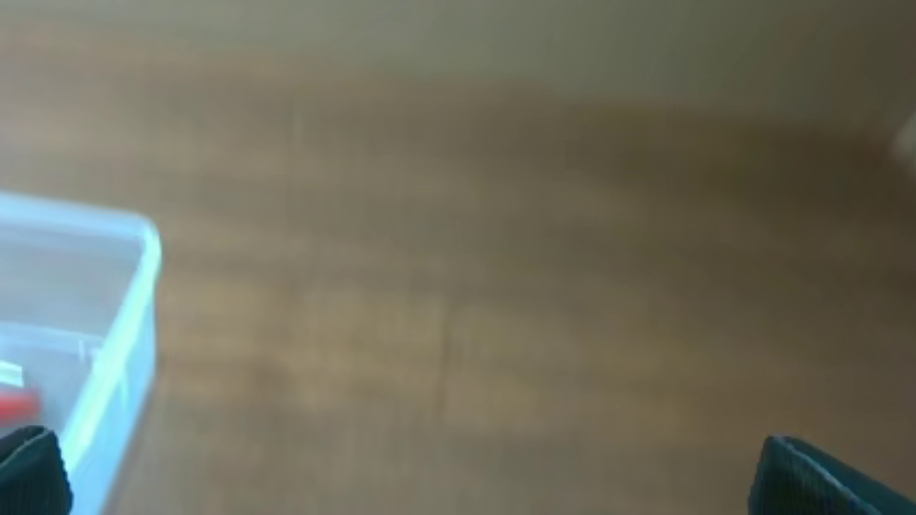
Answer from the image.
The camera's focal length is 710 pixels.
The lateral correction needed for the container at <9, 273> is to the left.
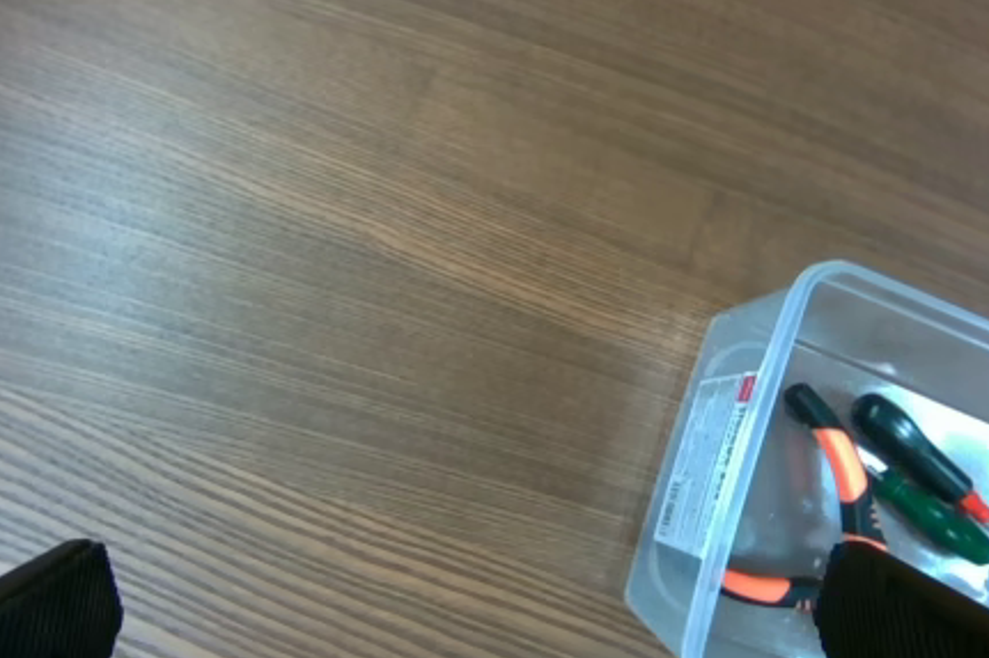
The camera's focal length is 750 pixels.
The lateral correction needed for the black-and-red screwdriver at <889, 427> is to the right.
